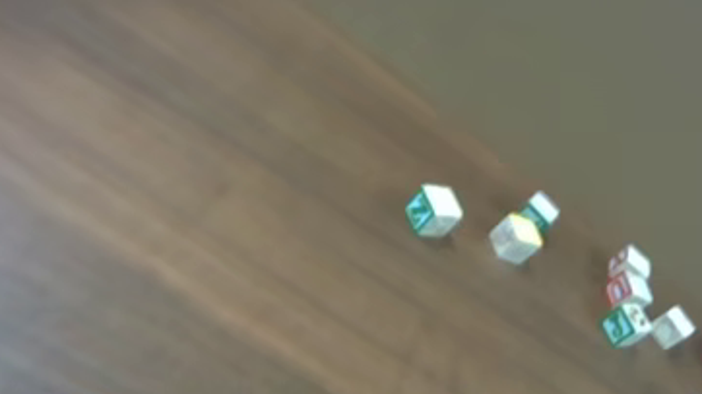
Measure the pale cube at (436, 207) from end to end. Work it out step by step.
Physical span ≈ 4.4 cm
Opposite edges: (414, 230), (452, 192)
Span in pixels = √((452 - 414)² + (230 - 192)²) = 54 px
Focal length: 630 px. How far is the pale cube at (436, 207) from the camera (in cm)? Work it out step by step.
Depth = focal length × physical span / span in pixels = 630 × 4.4 / 54 = 51.3 cm
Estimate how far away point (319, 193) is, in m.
0.466
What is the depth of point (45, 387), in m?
0.273
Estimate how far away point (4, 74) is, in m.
0.363
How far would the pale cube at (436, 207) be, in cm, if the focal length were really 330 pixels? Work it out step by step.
Depth = focal length × physical span / span in pixels = 330 × 4.4 / 54 = 26.9 cm
